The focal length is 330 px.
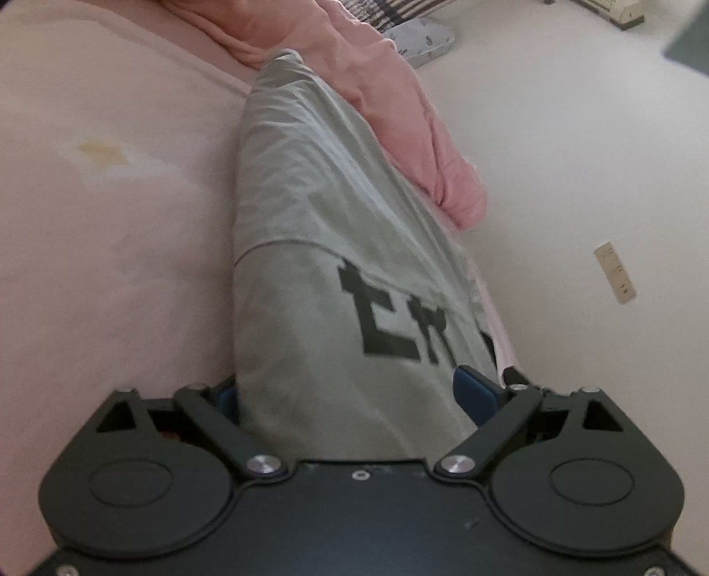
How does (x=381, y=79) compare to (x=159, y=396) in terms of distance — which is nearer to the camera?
(x=159, y=396)

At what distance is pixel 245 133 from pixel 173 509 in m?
0.205

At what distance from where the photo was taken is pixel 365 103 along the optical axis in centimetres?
52.4

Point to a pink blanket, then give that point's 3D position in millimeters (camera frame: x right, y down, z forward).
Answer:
(110, 266), at (-105, -9, 108)

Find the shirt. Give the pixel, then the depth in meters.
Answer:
[309, 274], 0.135 meters

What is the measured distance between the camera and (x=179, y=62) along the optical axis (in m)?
0.211

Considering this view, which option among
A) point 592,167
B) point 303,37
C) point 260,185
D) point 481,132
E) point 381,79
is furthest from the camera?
point 481,132

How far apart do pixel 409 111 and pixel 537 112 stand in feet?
3.999

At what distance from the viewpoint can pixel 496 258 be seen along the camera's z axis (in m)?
1.368

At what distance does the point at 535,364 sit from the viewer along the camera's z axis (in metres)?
1.181

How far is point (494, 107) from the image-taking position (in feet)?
4.892

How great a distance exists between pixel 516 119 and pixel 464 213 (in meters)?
1.017

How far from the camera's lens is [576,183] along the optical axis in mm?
1189

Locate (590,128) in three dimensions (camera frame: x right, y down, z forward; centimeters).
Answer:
(112.8, -78.0, 116.3)

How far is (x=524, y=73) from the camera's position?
4.609 ft

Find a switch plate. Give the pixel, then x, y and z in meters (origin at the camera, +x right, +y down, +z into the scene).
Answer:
[615,272], at (1.046, -0.062, 1.038)

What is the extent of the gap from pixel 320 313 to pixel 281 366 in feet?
0.091

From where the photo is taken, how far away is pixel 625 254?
3.342ft

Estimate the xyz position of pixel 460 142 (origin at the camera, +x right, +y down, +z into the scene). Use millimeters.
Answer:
(542, -783, 1581)

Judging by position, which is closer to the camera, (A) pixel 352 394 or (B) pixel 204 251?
(A) pixel 352 394

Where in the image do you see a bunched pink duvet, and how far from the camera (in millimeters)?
[390,88], 573 millimeters
